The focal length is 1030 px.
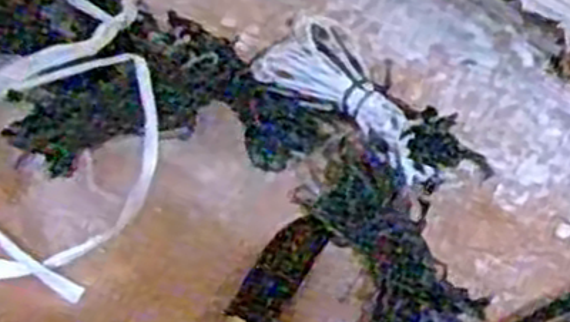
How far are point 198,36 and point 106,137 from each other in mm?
103

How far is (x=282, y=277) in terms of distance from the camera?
1.851 ft

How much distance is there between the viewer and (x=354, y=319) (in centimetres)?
53.4

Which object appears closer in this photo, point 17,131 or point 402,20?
point 17,131

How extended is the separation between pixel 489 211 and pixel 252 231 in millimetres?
142

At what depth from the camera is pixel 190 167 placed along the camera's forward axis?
0.623 metres

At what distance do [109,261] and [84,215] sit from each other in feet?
0.217

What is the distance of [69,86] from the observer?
24.20 inches

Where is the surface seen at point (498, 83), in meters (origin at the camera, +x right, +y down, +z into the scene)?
(0.146, -0.053, 0.702)

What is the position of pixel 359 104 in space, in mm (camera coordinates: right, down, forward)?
(46, -34, 632)

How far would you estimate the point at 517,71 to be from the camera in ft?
2.327

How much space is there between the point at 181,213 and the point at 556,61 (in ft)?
0.950

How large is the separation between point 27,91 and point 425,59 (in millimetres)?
272

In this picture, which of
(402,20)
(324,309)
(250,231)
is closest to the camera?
(324,309)

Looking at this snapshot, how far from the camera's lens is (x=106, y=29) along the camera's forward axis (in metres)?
0.655

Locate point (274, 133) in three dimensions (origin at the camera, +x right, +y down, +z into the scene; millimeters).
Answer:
(-6, -17, 650)

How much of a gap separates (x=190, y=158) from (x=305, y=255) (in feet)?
0.340

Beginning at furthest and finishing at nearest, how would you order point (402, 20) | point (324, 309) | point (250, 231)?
point (402, 20) → point (250, 231) → point (324, 309)

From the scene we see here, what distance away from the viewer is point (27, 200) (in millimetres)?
610

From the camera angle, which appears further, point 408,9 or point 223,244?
point 408,9

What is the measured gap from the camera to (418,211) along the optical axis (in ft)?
1.839

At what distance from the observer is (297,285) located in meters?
0.563
